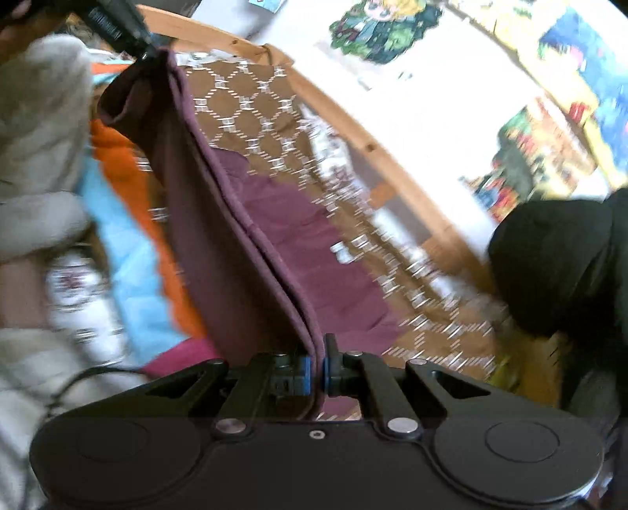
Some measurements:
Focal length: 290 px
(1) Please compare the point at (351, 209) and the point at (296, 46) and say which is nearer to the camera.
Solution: The point at (351, 209)
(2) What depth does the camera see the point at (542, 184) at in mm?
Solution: ~583 mm
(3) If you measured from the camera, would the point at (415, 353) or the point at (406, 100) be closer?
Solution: The point at (415, 353)
